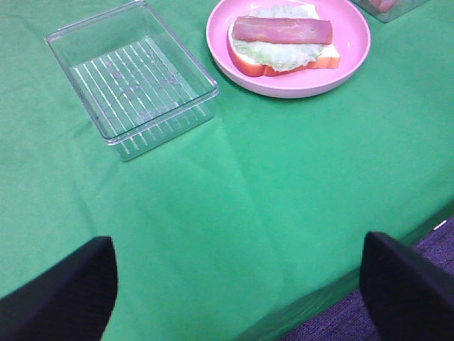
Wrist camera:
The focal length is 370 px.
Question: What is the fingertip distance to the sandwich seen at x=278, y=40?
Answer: 15.7 in.

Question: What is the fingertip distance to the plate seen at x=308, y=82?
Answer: 15.0 in.

